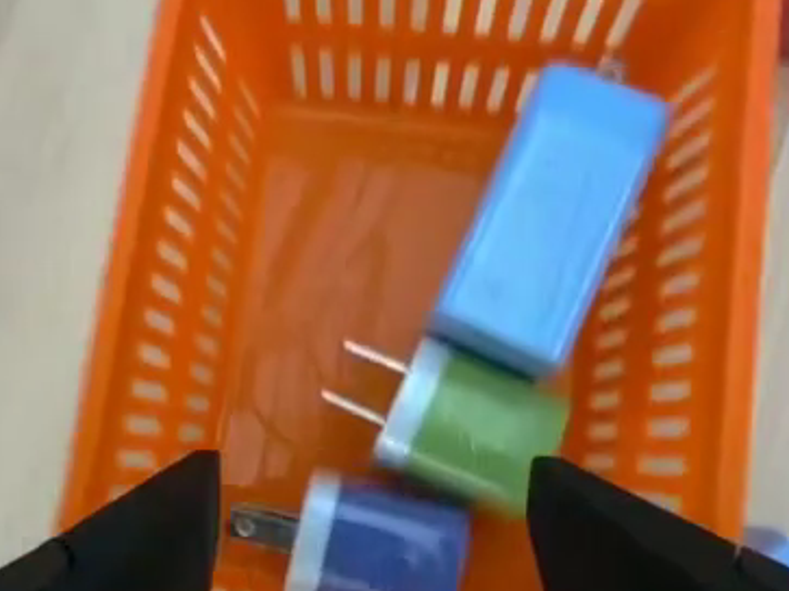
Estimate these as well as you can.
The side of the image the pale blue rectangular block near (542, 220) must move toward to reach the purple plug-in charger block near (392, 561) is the left.
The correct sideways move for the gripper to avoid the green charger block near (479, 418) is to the left.
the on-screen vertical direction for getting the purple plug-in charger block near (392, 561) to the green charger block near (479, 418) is up
